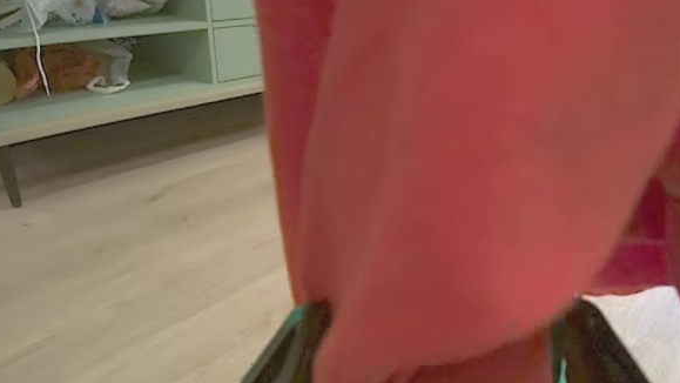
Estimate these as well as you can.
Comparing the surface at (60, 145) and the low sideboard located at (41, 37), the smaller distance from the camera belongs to the low sideboard located at (41, 37).
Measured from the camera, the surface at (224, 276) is 115 centimetres away.
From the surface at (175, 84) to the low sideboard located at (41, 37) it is 36 centimetres.
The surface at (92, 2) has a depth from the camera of 141 centimetres.
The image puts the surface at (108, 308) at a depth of 106 centimetres.
